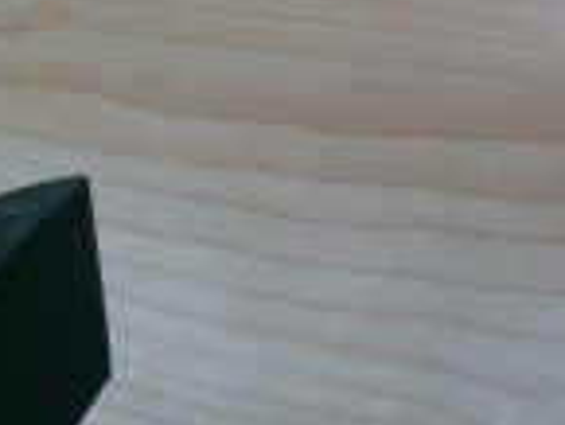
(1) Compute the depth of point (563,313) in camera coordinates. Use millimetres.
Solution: 149
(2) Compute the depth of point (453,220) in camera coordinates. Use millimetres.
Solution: 163
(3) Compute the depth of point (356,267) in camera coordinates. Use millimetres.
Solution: 162
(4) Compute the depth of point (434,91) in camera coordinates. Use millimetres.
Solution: 179
